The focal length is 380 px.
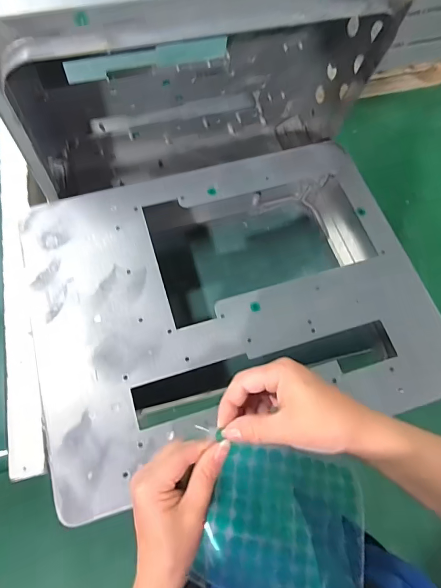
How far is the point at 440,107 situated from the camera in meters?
1.702

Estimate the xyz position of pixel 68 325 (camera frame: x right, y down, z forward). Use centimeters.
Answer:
(-17.0, 3.4, 41.4)

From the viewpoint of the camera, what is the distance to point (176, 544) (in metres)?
0.294

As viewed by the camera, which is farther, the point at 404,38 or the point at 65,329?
the point at 404,38

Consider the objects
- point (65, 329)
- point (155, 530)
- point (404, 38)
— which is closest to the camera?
point (155, 530)

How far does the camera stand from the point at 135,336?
0.421 metres

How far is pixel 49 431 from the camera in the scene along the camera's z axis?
15.12 inches

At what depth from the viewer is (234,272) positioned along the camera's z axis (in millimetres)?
606

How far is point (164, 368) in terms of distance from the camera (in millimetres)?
418

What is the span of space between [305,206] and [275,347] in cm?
29.1

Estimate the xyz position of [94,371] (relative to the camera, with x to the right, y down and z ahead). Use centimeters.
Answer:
(-13.6, 8.1, 40.7)

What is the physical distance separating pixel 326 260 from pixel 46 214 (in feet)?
1.373

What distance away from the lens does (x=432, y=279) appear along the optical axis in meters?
1.417

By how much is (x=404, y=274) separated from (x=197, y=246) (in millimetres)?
289

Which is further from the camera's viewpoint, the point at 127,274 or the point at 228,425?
the point at 127,274

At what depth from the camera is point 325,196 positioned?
24.84 inches

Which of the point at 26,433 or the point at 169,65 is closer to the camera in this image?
the point at 26,433

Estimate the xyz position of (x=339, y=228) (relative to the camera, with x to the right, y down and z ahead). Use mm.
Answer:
(188, -107, 616)

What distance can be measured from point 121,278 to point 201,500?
0.238 m

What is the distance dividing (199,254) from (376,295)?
26.0 centimetres

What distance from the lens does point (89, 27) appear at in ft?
0.981

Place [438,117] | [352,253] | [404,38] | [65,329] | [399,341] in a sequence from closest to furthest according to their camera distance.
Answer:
[65,329], [399,341], [352,253], [404,38], [438,117]

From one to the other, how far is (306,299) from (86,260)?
26.4cm
